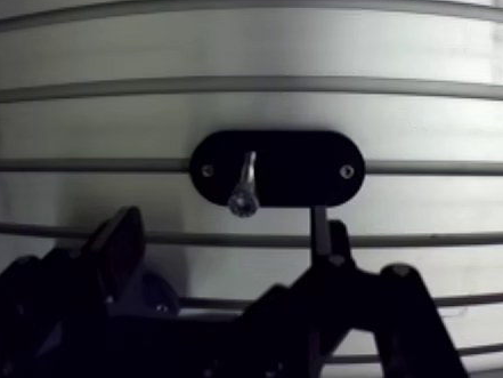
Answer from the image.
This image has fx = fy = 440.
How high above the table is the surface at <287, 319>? 174 millimetres
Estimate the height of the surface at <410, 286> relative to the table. 156 millimetres
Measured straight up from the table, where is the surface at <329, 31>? 0 millimetres
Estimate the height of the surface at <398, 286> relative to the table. 155 millimetres
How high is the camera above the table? 258 millimetres
